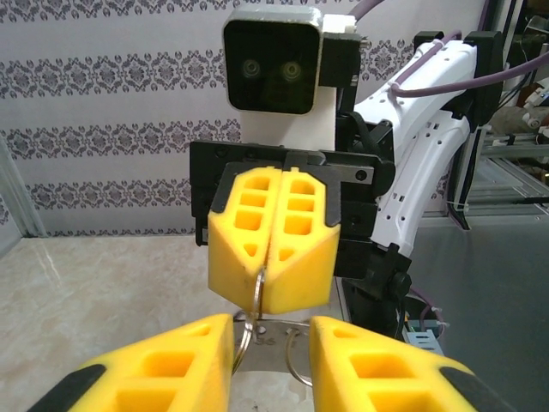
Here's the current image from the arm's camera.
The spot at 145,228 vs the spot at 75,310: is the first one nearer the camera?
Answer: No
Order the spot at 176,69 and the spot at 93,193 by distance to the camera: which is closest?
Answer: Closer: the spot at 176,69
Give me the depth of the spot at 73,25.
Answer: Roughly 61.8 centimeters from the viewpoint.
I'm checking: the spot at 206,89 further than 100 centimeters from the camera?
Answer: No
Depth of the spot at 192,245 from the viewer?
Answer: The spot at 192,245 sits about 72.7 centimeters away.
